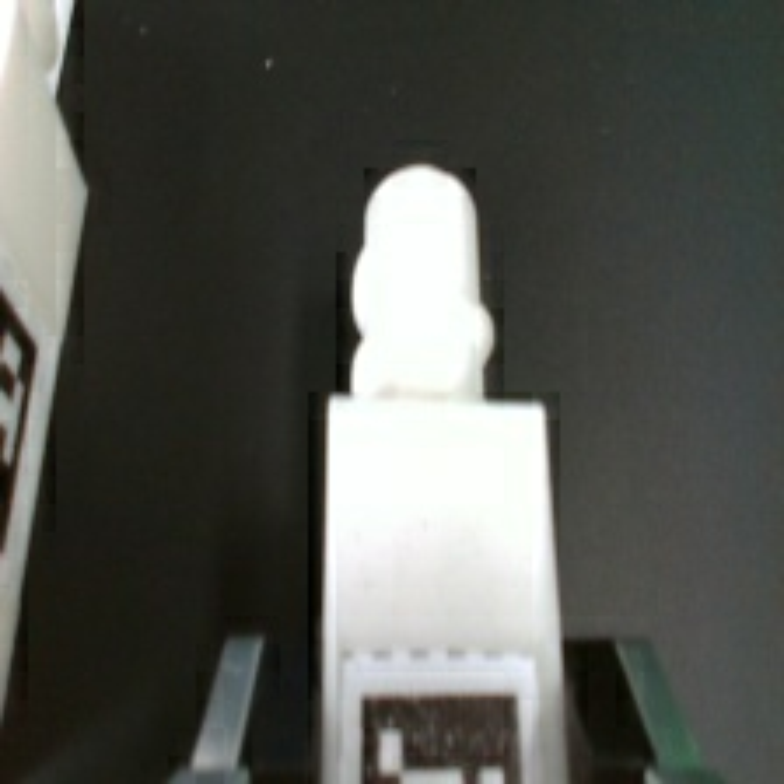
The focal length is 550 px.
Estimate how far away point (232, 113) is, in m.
0.114
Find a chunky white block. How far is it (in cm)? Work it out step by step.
Pixel: (439, 519)
Edges: (327, 591), (554, 591)
Span in pixels = 554 - 327 = 227 px
Actual span ~ 2.6 cm
Distance from the camera = focal length * actual span / span in pixels = 550 * 2.6 / 227 = 6.3 cm
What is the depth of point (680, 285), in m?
0.124
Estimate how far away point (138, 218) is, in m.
0.106
